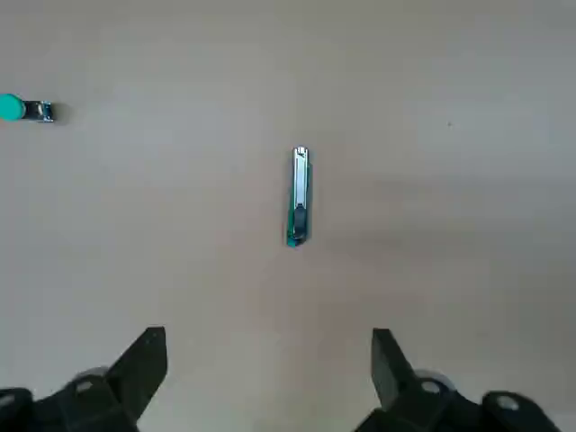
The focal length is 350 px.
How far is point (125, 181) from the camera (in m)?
0.601
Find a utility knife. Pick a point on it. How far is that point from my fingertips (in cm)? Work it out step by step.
Where the fingertips would meet: pixel (271, 334), depth ~ 15.6 cm
Utility knife: pixel (299, 197), depth ~ 60.0 cm
Forward = object depth - fingertip depth = 60.0 - 15.6 = 44.4 cm
Right of the fingertips ~ 2.5 cm
Down from the fingertips ~ -9.1 cm
Straight-line distance = sqrt(forward**2 + right**2 + down**2) = sqrt(44.4**2 + 2.5**2 + (-9.1)**2) = 45.4 cm
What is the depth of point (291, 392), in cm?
67.9
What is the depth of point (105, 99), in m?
0.576
